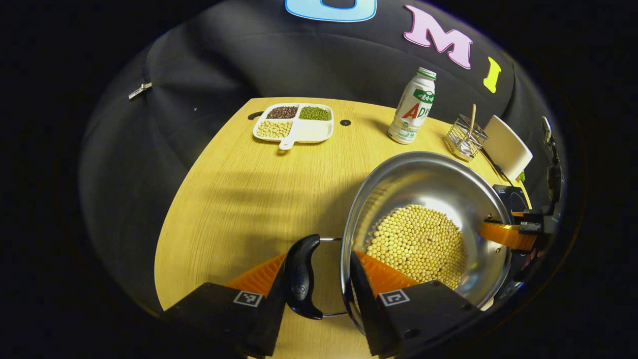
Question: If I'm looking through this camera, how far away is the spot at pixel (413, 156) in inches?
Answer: 6.8 inches

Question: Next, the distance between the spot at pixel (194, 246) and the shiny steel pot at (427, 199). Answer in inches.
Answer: 13.5 inches

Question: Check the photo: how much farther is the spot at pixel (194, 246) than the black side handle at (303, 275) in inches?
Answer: 2.3 inches

